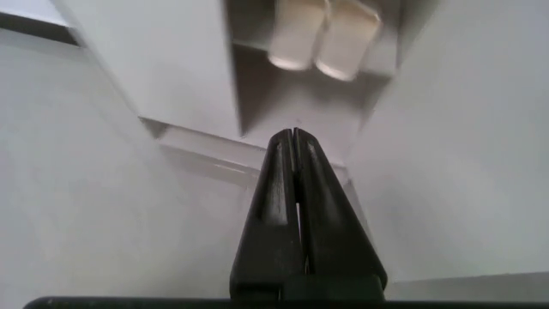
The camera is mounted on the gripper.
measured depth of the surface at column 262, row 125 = 681 mm
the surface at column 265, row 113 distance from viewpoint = 689 mm
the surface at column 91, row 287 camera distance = 706 mm
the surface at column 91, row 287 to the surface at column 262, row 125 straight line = 597 mm
